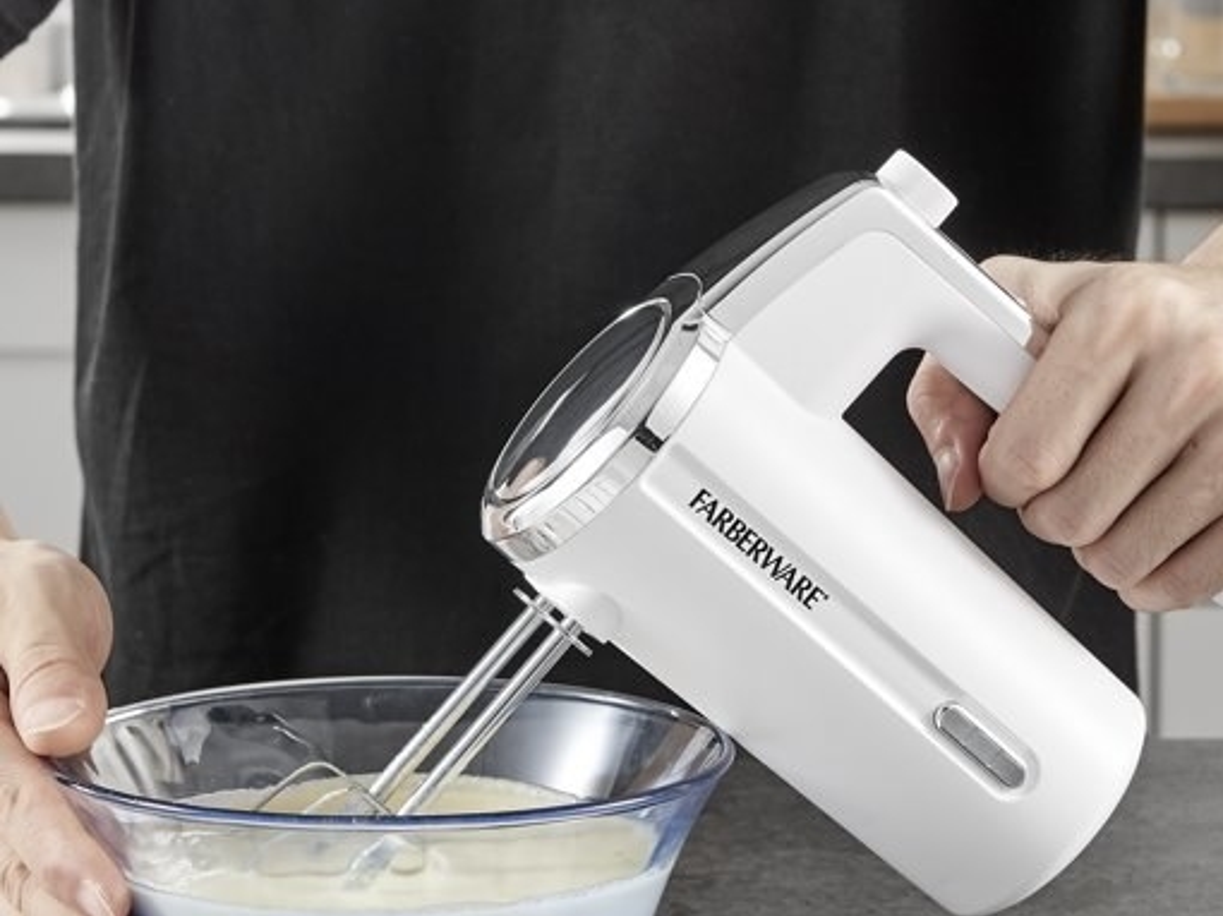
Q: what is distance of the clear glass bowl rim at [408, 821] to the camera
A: 1065 millimeters
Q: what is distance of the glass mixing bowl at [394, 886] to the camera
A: 1087 millimeters
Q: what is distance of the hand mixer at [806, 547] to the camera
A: 1081 millimeters
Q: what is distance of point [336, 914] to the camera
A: 1076 millimeters
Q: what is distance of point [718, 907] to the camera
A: 1246 millimeters
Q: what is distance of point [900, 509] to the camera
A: 1096 millimeters
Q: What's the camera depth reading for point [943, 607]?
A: 1097 millimeters
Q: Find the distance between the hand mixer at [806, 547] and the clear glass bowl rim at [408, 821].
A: 127 millimeters
